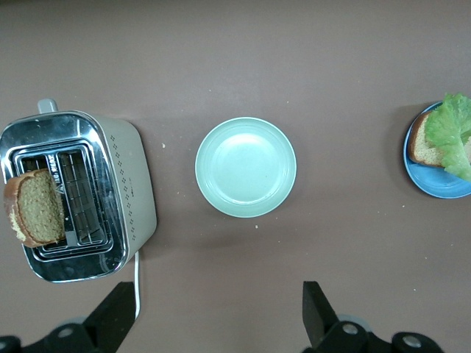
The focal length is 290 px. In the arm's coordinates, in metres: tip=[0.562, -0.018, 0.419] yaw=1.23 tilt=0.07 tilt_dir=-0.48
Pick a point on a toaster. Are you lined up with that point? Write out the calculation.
Toaster: pixel (132, 183)
Going straight down, the gripper lands at: (234, 178)
Gap right in the image ≈ -0.167 m
Gap up in the image ≈ 0.011 m
Image right, in the arm's axes = (cos(yaw), sin(yaw)) = (cos(1.23), sin(1.23)) = (0.334, 0.942)
Image up, in the arm's axes = (-sin(yaw), cos(yaw)) = (-0.942, 0.334)
Move = gap right × image right + gap up × image up = -0.167 × (0.334, 0.942) + 0.011 × (-0.942, 0.334) = (-0.066, -0.154) m
Target = tip + move = (0.562, -0.018) + (-0.066, -0.154) = (0.496, -0.172) m
Length of the move = √((-0.066)² + (-0.154)²) = 0.168 m
Lined up (within 0.02 m)? 0.168 ≥ 0.02, so no
